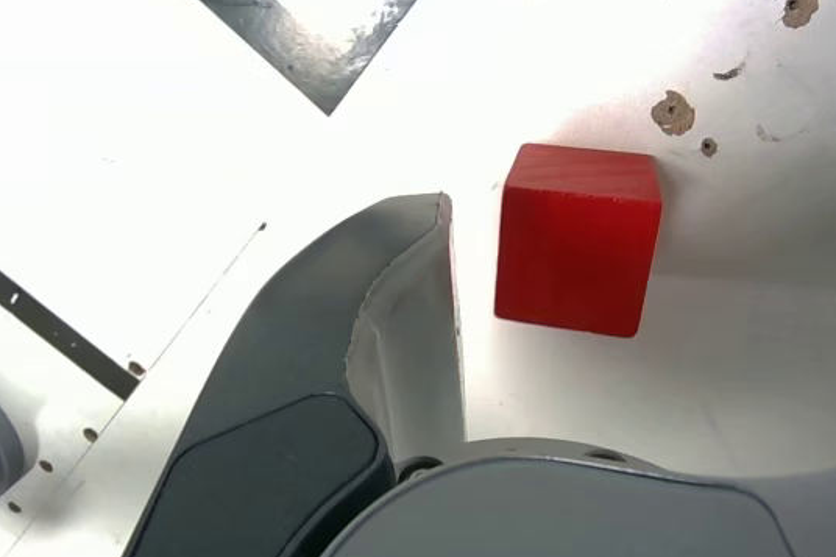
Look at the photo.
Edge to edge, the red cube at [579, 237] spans 4 cm.
